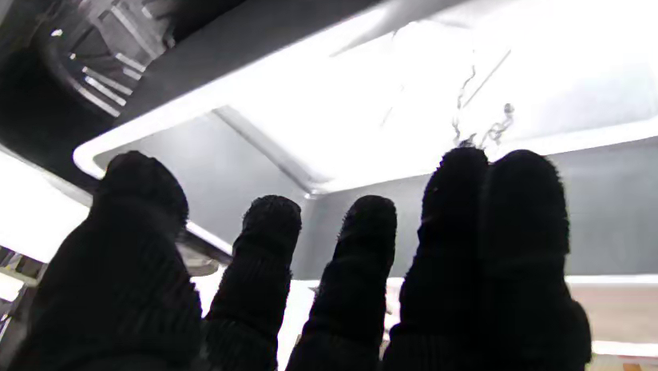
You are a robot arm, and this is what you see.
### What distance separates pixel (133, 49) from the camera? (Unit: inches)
Maybe 9 inches.

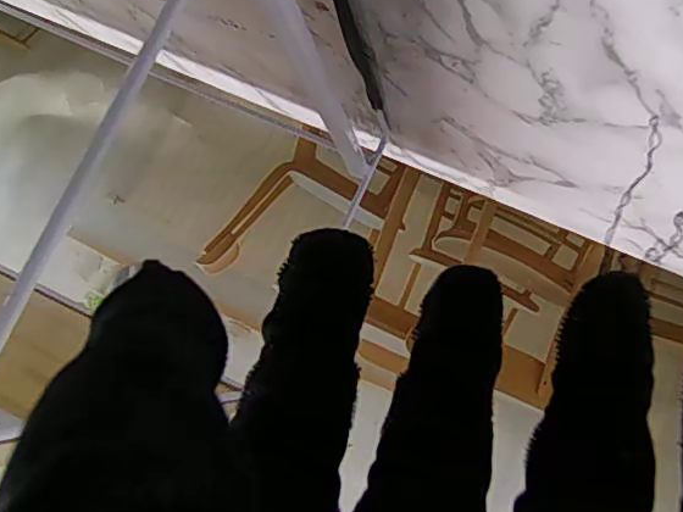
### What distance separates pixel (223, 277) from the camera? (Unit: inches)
Maybe 30 inches.

